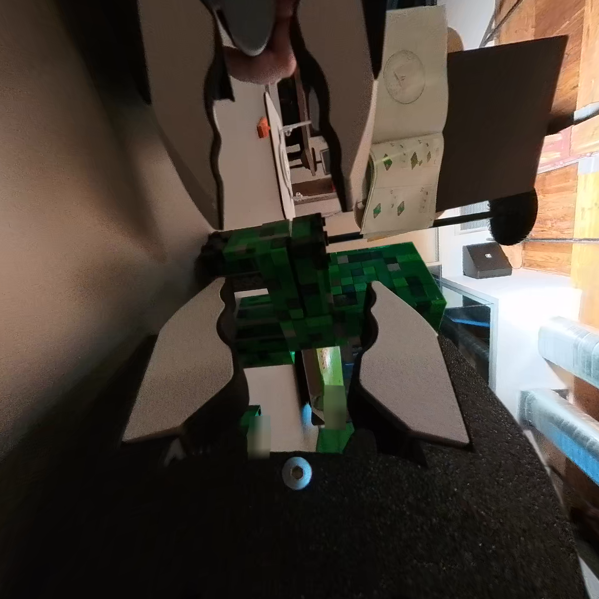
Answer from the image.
Operator: i need the depth for the spot at (x=219, y=13)
A rough figure will do.
Robot: 0.12 meters
Operator: camera to the spot at (x=294, y=369) distance pls
A rough figure will do.
Robot: 0.42 meters
Operator: Which object lies further away from the lens, the spot at (x=69, y=247) or the spot at (x=536, y=162)?
Robot: the spot at (x=536, y=162)
